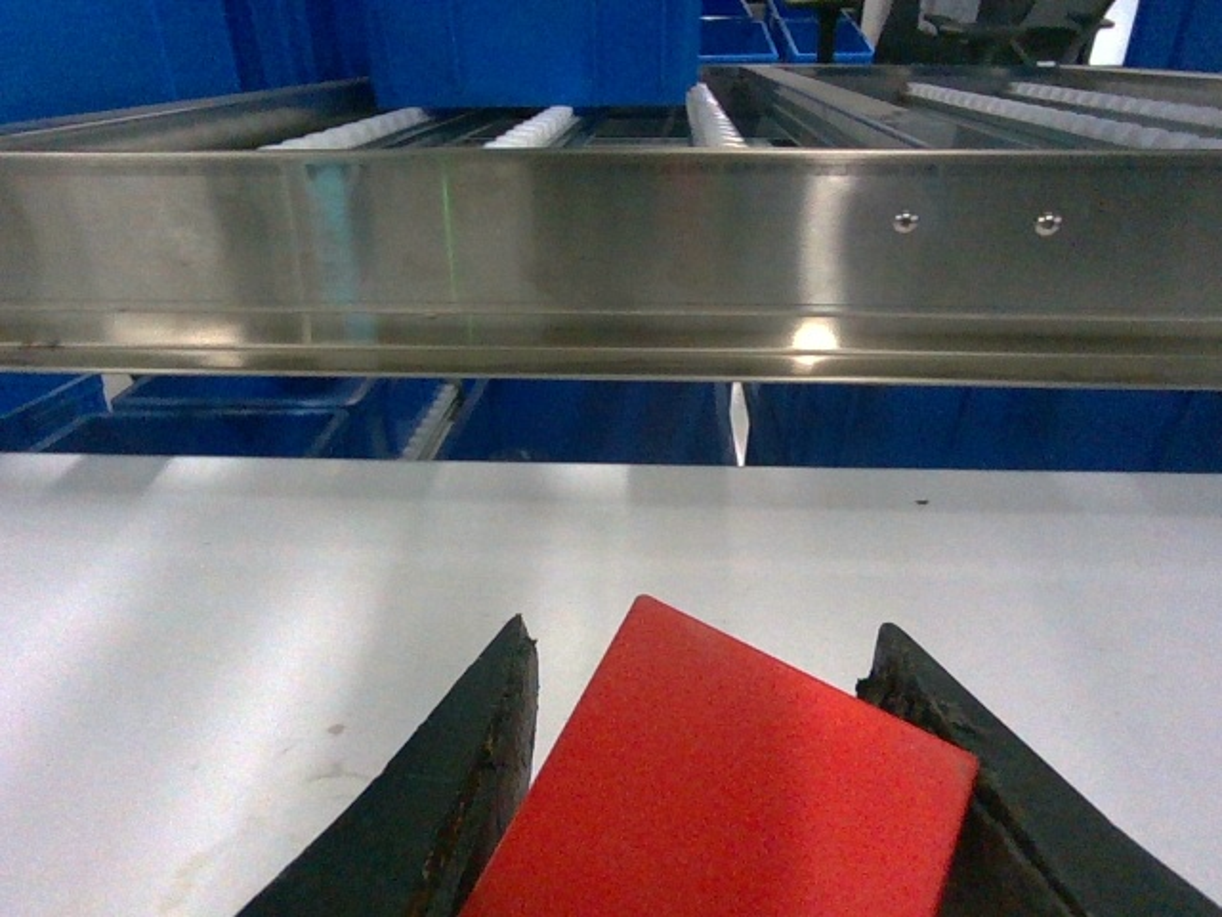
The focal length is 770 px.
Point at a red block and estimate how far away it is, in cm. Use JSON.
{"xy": [711, 784], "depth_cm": 6.6}
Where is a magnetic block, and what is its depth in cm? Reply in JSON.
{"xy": [409, 849], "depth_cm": 6.2}
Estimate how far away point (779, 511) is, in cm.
39.1
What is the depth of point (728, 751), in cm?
6.9
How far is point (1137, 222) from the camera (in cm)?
28.8
